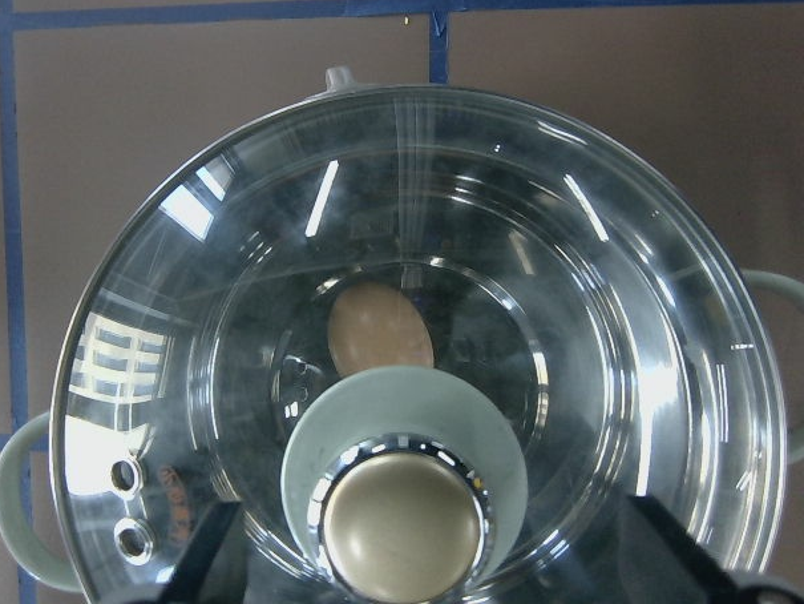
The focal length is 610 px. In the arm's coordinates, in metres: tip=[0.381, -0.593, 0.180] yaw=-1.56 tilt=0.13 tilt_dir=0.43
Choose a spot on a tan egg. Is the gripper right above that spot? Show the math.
Tan egg: at (376, 330)
Going straight down, the gripper lands at: (428, 511)
Error right in the image ~ -0.020 m
Error up in the image ~ 0.041 m
Image right, in the arm's axes = (cos(yaw), sin(yaw)) = (cos(-1.56), sin(-1.56)) = (0.011, -1.000)
Image up, in the arm's axes = (-sin(yaw), cos(yaw)) = (1.000, 0.011)
Move = error right * image right + error up * image up = -0.020 * (0.011, -1.000) + 0.041 * (1.000, 0.011) = (0.041, 0.020) m
New position = tip + move = (0.381, -0.593) + (0.041, 0.020) = (0.422, -0.573) m
Distance to move = sqrt(0.041**2 + 0.020**2) = 0.046 m
Lined up (within 0.02 m)? 0.046 >= 0.02, so no
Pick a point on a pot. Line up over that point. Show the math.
Pot: at (427, 305)
Going straight down, the gripper lands at: (428, 511)
Error right in the image ~ 0.003 m
Error up in the image ~ 0.052 m
Image right, in the arm's axes = (cos(yaw), sin(yaw)) = (cos(-1.56), sin(-1.56)) = (0.011, -1.000)
Image up, in the arm's axes = (-sin(yaw), cos(yaw)) = (1.000, 0.011)
Move = error right * image right + error up * image up = 0.003 * (0.011, -1.000) + 0.052 * (1.000, 0.011) = (0.052, -0.002) m
New position = tip + move = (0.381, -0.593) + (0.052, -0.002) = (0.433, -0.595) m
Distance to move = sqrt(0.052**2 + (-0.002)**2) = 0.052 m
Lined up to begin with (within 0.02 m)? 0.052 >= 0.02, so no
